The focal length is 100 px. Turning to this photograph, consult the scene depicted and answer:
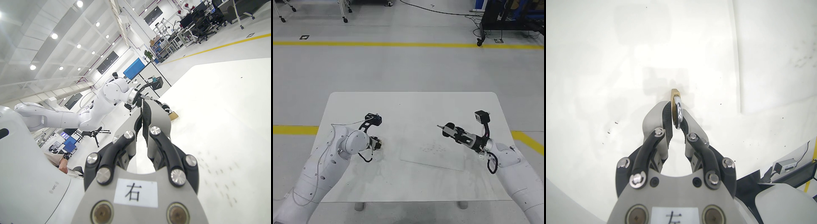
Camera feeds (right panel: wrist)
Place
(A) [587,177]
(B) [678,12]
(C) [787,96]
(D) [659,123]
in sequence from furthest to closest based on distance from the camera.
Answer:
(A) [587,177], (C) [787,96], (B) [678,12], (D) [659,123]

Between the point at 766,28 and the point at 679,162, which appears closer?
the point at 766,28

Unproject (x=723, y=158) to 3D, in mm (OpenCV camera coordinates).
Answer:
(36, 36, 77)

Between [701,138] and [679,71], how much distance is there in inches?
3.93

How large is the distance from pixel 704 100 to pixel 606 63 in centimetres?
15.2

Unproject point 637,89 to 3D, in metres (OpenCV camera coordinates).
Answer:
(-0.061, -0.032, 0.149)

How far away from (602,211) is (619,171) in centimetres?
33.6

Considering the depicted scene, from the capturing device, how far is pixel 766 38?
0.138 metres

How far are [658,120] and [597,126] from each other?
13.1cm

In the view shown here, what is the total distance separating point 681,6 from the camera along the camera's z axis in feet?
0.390

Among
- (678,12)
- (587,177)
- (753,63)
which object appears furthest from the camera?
(587,177)

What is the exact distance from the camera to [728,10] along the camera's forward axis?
0.406 feet

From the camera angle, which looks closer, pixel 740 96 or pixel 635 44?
pixel 635 44

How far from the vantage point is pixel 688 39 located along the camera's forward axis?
133 millimetres

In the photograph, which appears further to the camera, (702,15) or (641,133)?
(641,133)

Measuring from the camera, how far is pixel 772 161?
0.786ft

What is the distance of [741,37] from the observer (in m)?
0.137

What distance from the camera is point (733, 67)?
151mm

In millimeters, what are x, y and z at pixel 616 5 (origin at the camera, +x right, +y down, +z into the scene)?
(-75, -131, 112)

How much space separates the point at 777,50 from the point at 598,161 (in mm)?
368

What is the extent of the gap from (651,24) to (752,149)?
0.293m

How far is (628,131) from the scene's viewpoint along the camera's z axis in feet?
0.560

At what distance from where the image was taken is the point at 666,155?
101 millimetres
